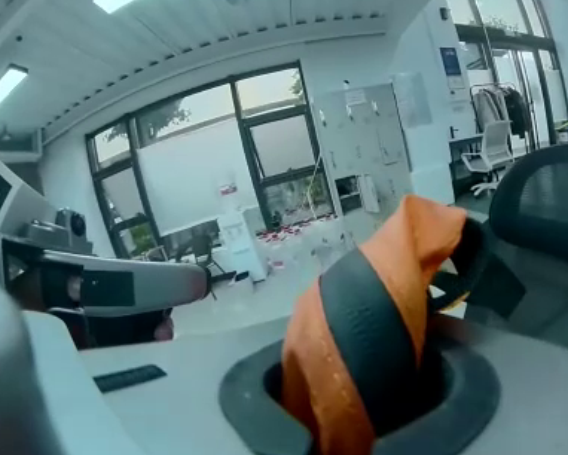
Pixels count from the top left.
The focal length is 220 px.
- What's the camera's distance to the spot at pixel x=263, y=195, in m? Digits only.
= 3.345
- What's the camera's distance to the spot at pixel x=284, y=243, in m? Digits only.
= 2.649
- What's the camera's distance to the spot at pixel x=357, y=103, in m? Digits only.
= 2.118
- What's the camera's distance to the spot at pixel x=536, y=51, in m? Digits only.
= 1.794
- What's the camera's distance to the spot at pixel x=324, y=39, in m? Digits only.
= 2.340
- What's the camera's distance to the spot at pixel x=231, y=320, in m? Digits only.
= 2.311
